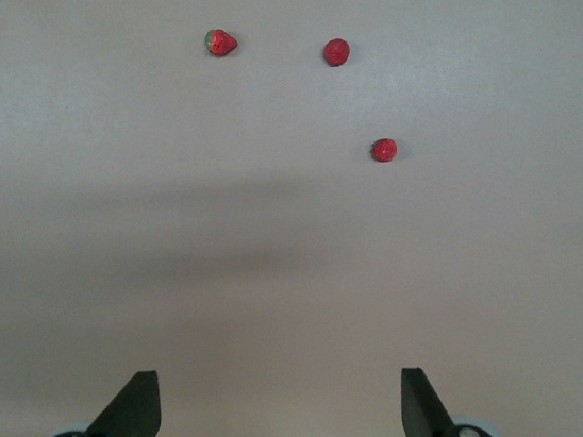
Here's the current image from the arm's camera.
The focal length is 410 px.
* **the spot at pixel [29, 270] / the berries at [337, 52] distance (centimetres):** 55.7
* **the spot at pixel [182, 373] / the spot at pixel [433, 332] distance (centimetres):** 40.3
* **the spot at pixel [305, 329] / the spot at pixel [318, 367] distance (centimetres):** 7.0
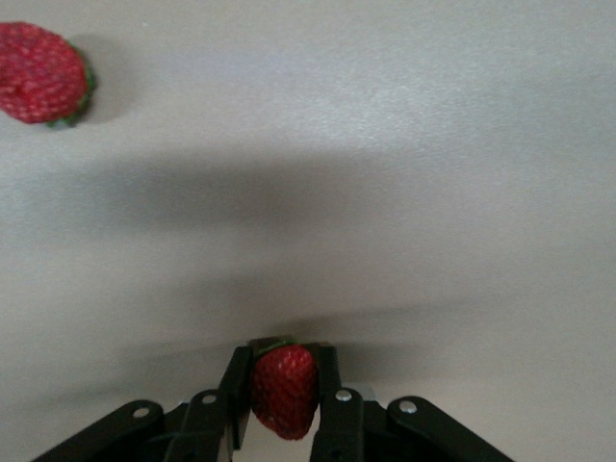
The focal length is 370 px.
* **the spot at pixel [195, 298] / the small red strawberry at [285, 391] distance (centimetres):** 5.3
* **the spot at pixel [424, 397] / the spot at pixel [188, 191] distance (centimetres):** 13.6
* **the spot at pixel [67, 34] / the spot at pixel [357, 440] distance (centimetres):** 16.3
